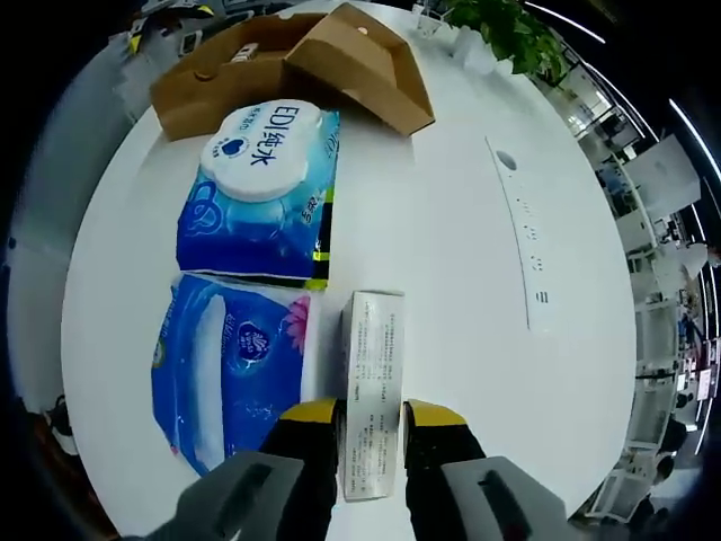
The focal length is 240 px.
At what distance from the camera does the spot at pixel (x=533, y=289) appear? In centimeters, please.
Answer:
23.5 cm from the camera.
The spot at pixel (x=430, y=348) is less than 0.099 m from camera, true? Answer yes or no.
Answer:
No.
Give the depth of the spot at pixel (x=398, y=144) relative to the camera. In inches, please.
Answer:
I'd say 9.0 in.
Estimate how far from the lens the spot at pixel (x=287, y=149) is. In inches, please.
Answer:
Depth: 4.7 in.
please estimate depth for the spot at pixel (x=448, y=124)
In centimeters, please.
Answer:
The camera is 26.8 cm from the spot at pixel (x=448, y=124).
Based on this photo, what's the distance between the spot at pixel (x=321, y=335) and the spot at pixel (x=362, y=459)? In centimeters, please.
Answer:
Close to 9.4 cm.
